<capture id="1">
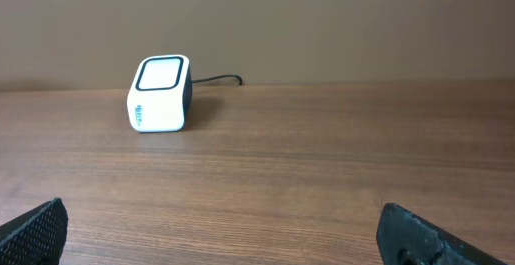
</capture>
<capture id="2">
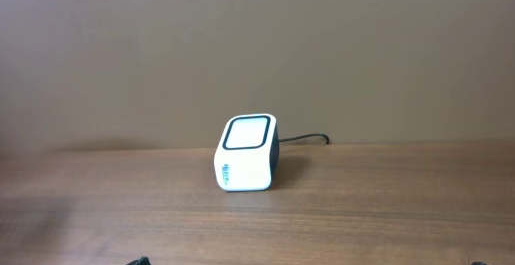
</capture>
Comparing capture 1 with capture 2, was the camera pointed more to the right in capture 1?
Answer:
yes
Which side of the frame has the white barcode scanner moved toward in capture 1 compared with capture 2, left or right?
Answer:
left
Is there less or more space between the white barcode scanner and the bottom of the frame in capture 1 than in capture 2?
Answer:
more
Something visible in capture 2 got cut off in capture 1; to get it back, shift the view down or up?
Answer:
up
